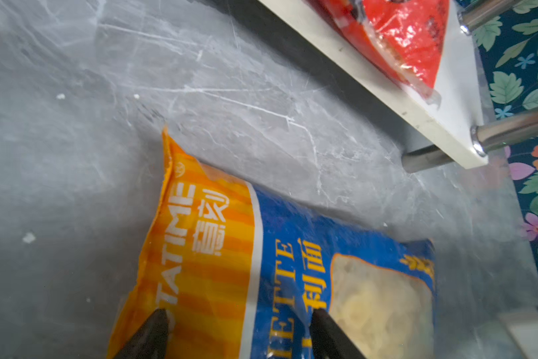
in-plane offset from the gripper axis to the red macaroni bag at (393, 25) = Right by 3.5 inches, then up by 4.4 inches.
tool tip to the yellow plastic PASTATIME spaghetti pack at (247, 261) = 1.0 inches.
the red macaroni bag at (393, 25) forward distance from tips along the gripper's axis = 3.6 inches.
